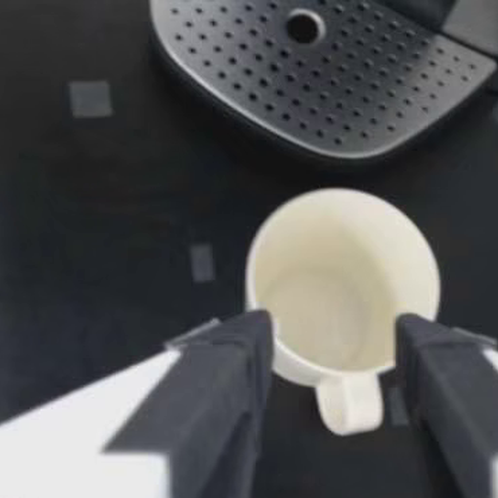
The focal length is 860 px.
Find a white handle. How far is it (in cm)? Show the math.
Position in the image: (349, 400)
Opposite edges: (345, 376), (355, 432)
Size in pixels = sqrt((355 - 345)^2 + (432 - 376)^2) = 57 px
Real size ≈ 2.4 cm
Depth = focal length * real size / size in pixels = 860 * 2.4 / 57 = 36.2 cm
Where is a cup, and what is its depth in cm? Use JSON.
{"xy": [339, 263], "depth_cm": 42.6}
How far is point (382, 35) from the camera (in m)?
0.430
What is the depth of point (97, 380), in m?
0.401
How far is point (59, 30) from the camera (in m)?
0.433
